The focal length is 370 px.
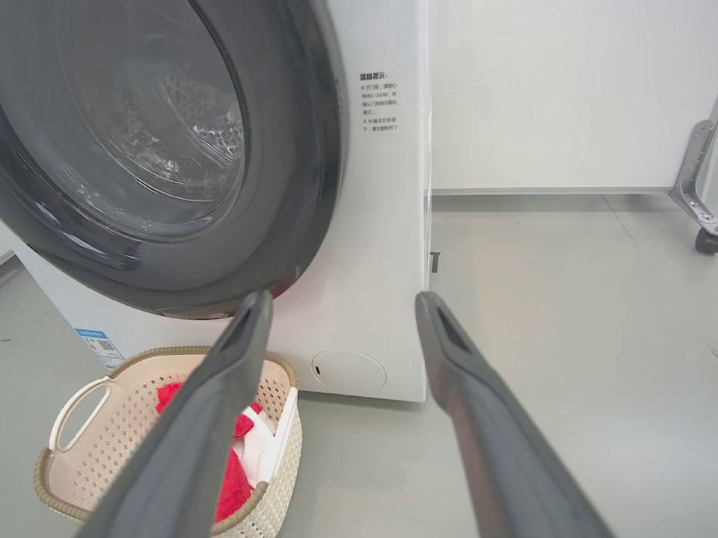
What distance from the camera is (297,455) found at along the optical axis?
1.497ft

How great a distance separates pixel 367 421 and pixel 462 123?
69.1 centimetres

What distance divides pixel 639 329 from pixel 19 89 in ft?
3.098

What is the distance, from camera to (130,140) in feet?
1.308

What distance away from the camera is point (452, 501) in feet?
1.472

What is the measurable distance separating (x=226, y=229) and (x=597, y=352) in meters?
0.614

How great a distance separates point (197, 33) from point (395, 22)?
16.9 cm

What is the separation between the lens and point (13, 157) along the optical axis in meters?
0.387

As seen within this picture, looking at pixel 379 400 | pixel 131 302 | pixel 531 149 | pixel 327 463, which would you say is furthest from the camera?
pixel 531 149

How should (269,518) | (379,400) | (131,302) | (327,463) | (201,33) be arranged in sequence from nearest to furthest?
(201,33) < (269,518) < (131,302) < (327,463) < (379,400)

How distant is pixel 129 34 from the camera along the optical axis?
33.2 centimetres

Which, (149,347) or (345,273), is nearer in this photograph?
(345,273)

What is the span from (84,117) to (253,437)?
433mm

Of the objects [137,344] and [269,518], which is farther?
[137,344]

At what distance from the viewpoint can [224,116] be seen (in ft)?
1.168

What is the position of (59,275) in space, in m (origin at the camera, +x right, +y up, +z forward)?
(-0.433, -0.007, 0.490)

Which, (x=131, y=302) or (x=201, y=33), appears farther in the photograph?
(x=131, y=302)

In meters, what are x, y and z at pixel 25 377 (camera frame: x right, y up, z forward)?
(-0.686, -0.222, 0.670)

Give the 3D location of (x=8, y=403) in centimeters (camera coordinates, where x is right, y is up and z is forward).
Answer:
(-67.7, -25.8, 61.9)

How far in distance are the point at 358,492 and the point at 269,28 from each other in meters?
0.508

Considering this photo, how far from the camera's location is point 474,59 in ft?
2.633

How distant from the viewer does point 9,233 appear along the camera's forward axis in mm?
456

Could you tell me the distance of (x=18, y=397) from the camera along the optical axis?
2.064 ft
